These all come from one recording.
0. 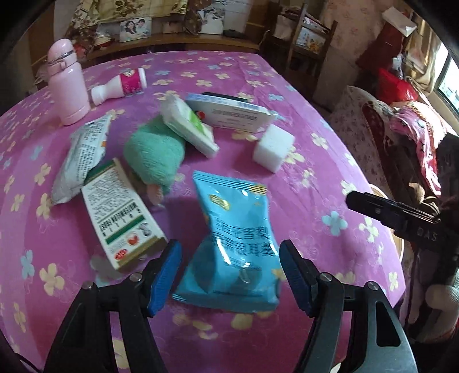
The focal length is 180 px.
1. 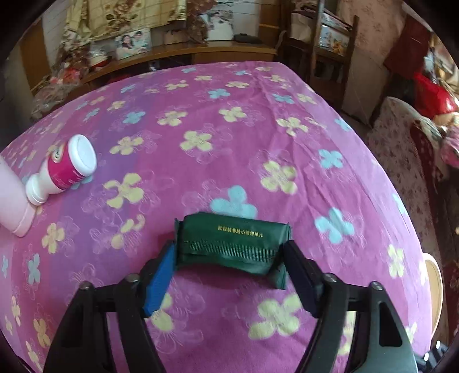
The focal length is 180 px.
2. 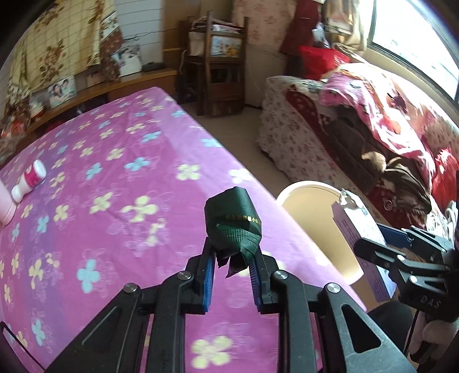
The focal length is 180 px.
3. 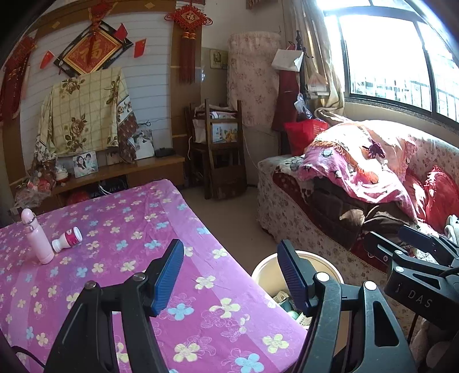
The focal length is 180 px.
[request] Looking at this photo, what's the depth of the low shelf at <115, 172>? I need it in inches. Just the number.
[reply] 49.3
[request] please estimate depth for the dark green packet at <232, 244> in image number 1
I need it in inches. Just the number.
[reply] 4.1
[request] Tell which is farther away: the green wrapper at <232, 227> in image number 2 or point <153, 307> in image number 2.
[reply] green wrapper at <232, 227> in image number 2
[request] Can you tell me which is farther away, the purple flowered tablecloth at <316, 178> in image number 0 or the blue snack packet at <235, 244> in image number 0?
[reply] purple flowered tablecloth
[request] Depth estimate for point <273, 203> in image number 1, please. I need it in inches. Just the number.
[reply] 5.8
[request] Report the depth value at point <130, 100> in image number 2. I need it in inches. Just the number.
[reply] 19.2
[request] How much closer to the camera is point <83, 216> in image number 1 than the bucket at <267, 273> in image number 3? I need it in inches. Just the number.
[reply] 14.1
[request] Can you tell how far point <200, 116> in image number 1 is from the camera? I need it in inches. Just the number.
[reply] 8.5
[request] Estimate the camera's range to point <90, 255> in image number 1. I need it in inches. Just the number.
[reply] 4.4
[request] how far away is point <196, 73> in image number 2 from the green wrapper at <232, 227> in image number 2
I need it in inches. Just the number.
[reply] 62.0
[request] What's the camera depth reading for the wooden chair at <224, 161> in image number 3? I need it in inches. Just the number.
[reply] 65.9
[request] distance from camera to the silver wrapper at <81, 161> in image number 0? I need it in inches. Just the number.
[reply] 5.2
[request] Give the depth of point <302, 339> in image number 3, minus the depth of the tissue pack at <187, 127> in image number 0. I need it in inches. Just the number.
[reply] 1.2
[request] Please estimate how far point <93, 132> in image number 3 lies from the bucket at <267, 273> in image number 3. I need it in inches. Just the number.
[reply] 66.3
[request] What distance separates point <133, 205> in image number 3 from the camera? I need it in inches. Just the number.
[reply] 24.3
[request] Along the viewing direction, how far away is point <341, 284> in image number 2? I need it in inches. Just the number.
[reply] 6.8
